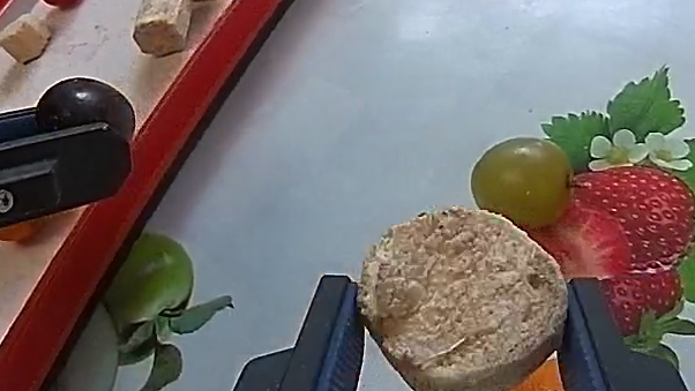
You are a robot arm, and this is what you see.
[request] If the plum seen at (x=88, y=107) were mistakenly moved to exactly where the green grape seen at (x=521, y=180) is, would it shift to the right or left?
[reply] right
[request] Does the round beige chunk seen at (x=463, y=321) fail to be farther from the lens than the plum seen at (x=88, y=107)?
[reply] yes
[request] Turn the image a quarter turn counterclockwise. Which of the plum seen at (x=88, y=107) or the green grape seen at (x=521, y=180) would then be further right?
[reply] the green grape
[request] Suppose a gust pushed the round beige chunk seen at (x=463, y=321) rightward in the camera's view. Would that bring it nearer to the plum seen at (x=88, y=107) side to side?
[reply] no
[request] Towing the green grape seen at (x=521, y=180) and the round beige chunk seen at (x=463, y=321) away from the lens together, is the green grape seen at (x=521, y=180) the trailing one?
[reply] no
